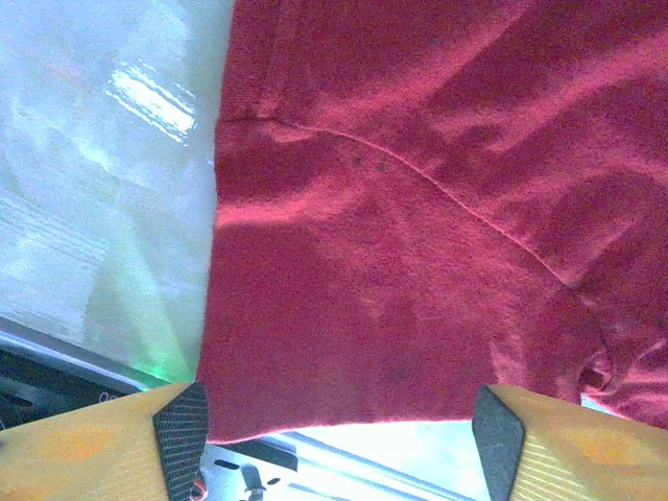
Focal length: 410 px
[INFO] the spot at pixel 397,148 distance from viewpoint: 0.13 m.
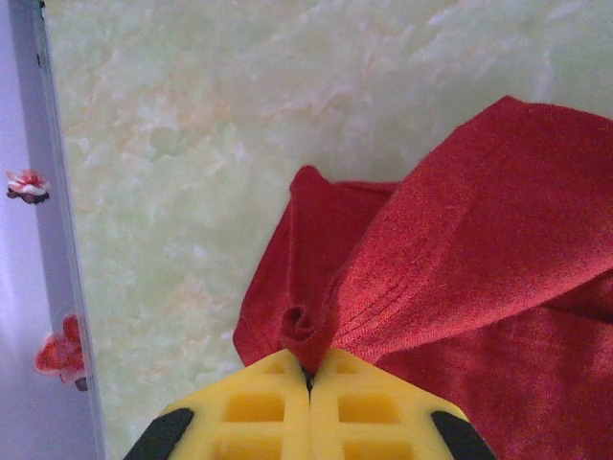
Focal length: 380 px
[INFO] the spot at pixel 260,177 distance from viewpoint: 0.29 m.
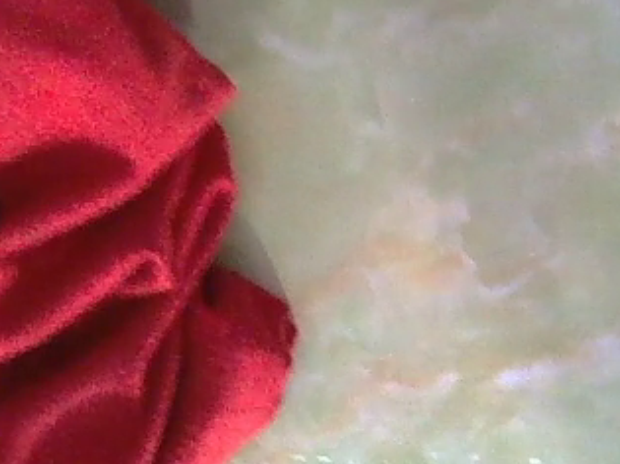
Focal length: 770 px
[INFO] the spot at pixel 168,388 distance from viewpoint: 0.20 m.
